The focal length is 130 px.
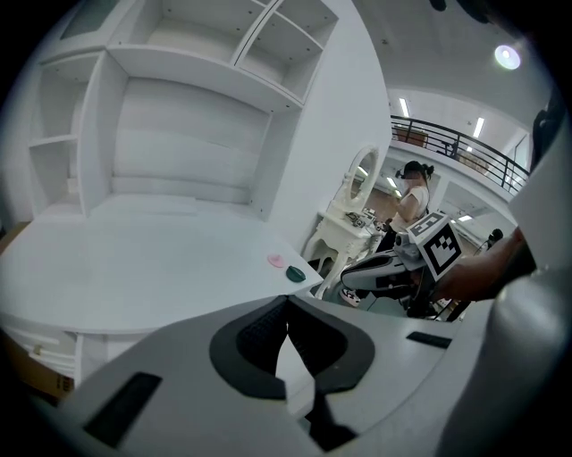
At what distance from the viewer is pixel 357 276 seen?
196 mm

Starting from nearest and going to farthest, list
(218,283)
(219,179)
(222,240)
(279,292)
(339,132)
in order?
1. (218,283)
2. (279,292)
3. (222,240)
4. (219,179)
5. (339,132)

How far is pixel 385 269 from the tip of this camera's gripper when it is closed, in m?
0.161

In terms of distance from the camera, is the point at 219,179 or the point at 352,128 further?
the point at 352,128

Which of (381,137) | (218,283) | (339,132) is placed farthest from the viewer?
(381,137)

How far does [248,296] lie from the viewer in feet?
0.825

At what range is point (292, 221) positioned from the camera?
1.095 metres

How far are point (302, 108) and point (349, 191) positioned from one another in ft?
3.480

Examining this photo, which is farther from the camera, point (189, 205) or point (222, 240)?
point (189, 205)

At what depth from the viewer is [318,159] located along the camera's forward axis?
0.915 m

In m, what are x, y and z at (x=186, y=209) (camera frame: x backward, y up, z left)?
(-0.444, 0.077, 0.373)

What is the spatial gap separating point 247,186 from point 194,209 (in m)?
0.327

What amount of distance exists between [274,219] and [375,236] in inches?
43.14

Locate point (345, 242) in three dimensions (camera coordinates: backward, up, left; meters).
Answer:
(-1.047, -0.105, -0.496)

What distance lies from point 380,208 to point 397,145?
242.8cm

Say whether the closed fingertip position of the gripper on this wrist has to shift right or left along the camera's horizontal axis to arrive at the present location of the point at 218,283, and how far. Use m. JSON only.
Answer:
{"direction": "left", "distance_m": 0.145}

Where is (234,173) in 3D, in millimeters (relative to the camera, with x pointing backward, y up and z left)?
(-640, 287, 256)

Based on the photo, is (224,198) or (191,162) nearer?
(191,162)

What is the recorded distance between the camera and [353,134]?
974 millimetres

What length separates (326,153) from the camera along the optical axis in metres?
0.926

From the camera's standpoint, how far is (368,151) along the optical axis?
3.757 ft

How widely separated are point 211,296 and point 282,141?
59.5 centimetres

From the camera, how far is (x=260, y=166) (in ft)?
2.147

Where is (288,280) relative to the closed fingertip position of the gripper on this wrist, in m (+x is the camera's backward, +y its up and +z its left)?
(-0.223, -0.078, -0.001)

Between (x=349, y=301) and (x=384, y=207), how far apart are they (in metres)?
4.660

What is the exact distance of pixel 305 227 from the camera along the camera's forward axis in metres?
1.230

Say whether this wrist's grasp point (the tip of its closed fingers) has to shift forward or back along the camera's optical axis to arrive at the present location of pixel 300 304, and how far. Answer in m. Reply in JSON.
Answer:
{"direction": "back", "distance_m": 0.019}
